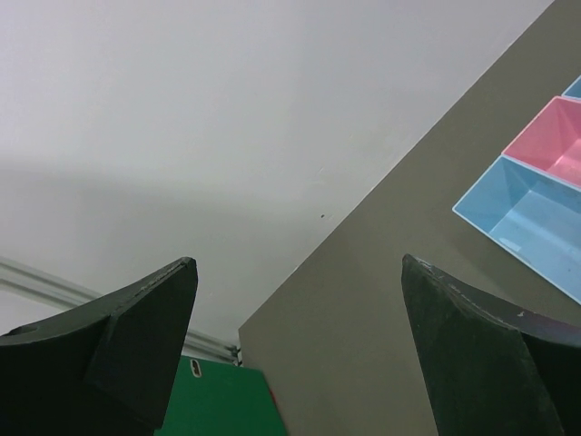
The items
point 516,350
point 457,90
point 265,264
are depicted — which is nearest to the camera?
point 516,350

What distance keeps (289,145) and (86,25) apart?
28.7 cm

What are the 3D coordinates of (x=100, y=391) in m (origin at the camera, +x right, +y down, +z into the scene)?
(-0.044, 0.039, 0.079)

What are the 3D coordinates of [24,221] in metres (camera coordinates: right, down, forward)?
(-0.385, 0.004, 0.498)

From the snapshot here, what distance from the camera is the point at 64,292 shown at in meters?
0.551

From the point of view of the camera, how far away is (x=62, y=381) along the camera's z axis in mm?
66

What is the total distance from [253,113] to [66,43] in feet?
0.762

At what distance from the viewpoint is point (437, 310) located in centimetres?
10.9

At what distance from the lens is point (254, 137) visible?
51.5 cm

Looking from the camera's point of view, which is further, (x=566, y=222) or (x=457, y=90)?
(x=457, y=90)

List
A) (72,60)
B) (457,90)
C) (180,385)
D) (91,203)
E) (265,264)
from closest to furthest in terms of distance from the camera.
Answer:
(72,60) → (180,385) → (91,203) → (457,90) → (265,264)

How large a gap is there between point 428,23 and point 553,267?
35.7 centimetres

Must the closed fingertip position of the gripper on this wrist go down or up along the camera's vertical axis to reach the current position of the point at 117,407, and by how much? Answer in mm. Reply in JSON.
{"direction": "down", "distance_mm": 27}

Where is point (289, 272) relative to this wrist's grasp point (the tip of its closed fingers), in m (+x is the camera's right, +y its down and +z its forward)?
(-0.012, 0.080, 0.510)

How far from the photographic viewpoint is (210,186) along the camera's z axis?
0.538 metres

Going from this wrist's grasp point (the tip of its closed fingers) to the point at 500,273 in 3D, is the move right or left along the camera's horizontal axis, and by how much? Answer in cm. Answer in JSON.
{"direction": "right", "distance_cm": 21.8}

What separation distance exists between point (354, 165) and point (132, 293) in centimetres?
50.7

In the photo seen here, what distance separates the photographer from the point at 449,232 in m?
0.449

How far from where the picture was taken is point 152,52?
0.429 metres

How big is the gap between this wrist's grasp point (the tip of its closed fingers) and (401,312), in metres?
0.337

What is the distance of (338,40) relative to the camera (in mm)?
471

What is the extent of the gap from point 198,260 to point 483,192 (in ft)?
1.446

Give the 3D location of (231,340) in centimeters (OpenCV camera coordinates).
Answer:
(-13.0, 24.6, 71.6)

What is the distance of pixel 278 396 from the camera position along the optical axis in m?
0.529

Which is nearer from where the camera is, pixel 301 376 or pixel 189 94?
pixel 189 94

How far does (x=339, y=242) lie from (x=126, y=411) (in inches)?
20.70
